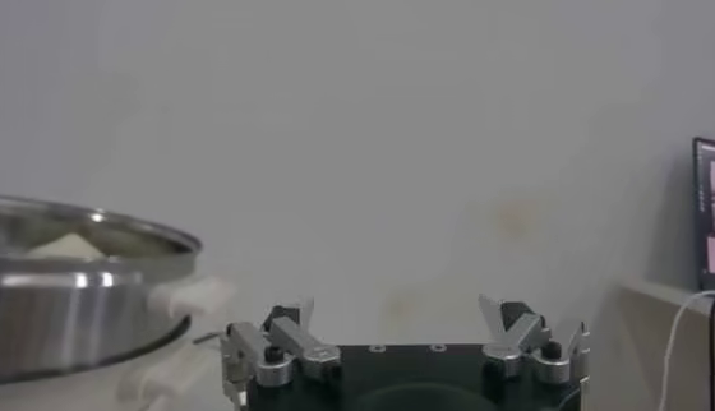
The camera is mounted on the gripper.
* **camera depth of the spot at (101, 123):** 75.8 centimetres
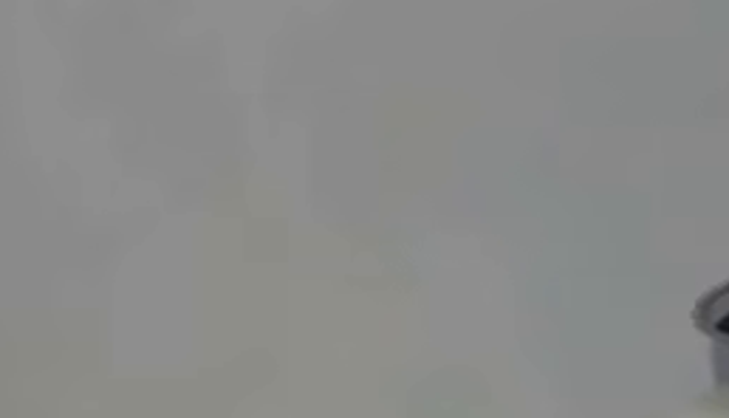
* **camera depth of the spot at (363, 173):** 69.6 centimetres
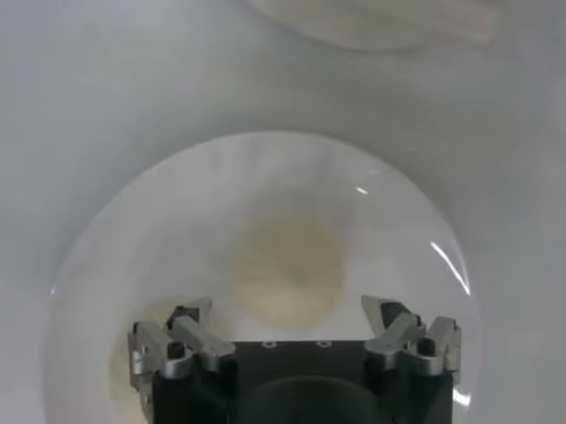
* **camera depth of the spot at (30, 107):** 25.0 centimetres
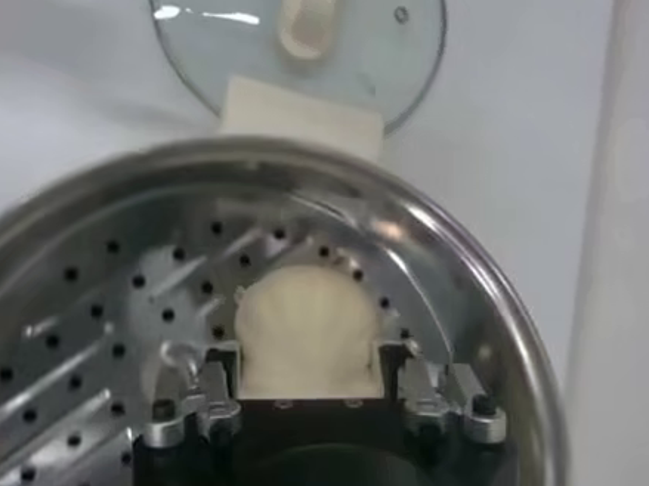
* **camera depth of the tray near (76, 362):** 23.2 centimetres
